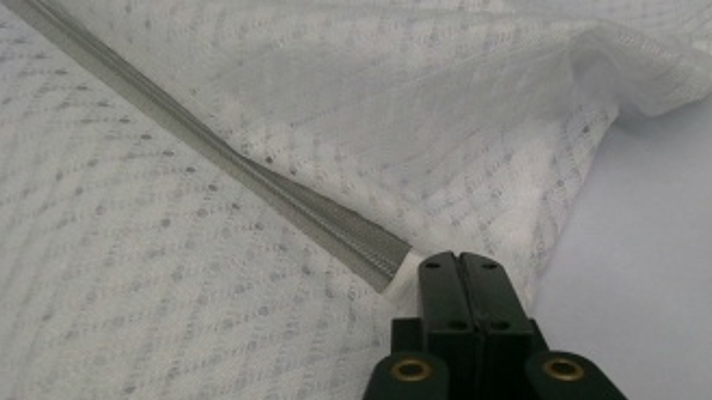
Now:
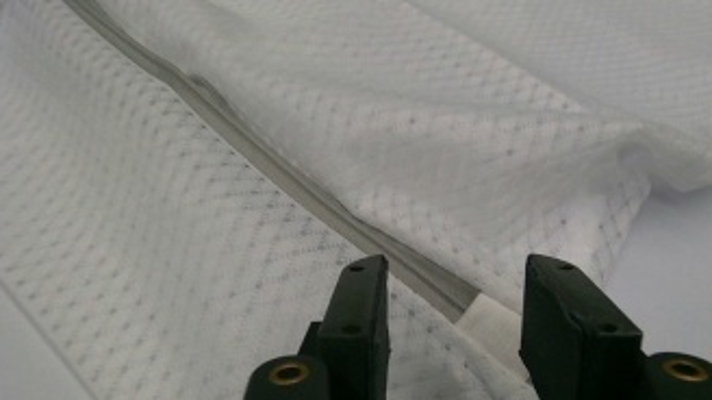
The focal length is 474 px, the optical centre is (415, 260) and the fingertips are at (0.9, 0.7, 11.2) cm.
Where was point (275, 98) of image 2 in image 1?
[119, 12]
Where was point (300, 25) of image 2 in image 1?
out of view
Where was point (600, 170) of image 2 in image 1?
[550, 89]
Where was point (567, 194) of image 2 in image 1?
[511, 121]
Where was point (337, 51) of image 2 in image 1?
out of view
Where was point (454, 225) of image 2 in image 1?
[371, 167]
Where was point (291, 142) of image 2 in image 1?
[151, 71]
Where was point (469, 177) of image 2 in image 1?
[383, 104]
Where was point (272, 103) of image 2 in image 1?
[117, 19]
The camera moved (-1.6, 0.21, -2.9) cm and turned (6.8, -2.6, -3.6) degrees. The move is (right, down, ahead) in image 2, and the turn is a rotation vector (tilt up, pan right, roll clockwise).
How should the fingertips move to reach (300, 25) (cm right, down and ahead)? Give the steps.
Match in image 1: out of view, so can't triangulate
Depth ≈ 21.3 cm
Right of the camera = (x - centre x) · depth / focal length = (300 - 415) · 21.3 / 474 = -5.2 cm
Down from the camera = (y - centre y) · depth / focal length = (25 - 260) · 21.3 / 474 = -10.6 cm
Offset = (right, down, depth) - fingertips = (-5.2, -10.6, 21.3) - (0.9, 0.7, 11.2) = (-6.1, -11.3, 10.1) cm
If I closed now, would that point be between the fingertips? no
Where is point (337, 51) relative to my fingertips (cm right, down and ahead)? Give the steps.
Match in image 1: out of view, so can't triangulate
Depth ≈ 20.3 cm
Right of the camera = (x - centre x) · depth / focal length = (337 - 415) · 20.3 / 474 = -3.3 cm
Down from the camera = (y - centre y) · depth / focal length = (51 - 260) · 20.3 / 474 = -9.0 cm
Offset = (right, down, depth) - fingertips = (-3.3, -9.0, 20.3) - (0.9, 0.7, 11.2) = (-4.2, -9.7, 9.1) cm
If I closed now, would that point be between the fingertips? no
